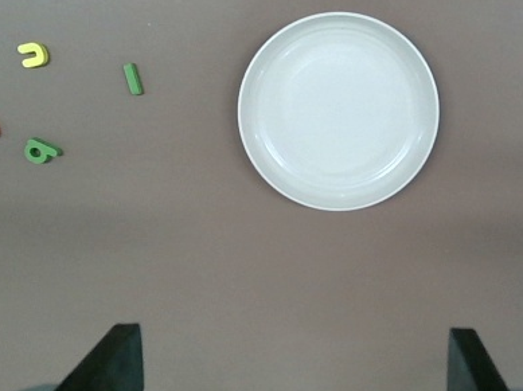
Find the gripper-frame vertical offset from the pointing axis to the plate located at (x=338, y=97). up by 70 millimetres
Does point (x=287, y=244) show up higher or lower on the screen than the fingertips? higher
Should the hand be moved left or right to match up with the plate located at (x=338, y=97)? right
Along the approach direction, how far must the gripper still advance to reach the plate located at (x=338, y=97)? 378 millimetres
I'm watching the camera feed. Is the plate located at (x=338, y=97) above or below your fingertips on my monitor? above
